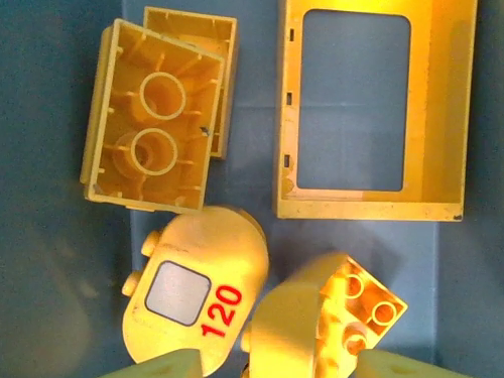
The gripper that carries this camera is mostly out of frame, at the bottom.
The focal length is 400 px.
The TCP, moving up or down in the tool frame to center on the upturned brick at <151, 142>, needs to go 4.2 cm up.
Seen from the wrist camera, the small studded brick at <368, 312> is offset from the fingertips by 3.4 cm right.
The left-right offset of the upturned brick at <151, 142> with respect to the end effector is 3.7 cm left.
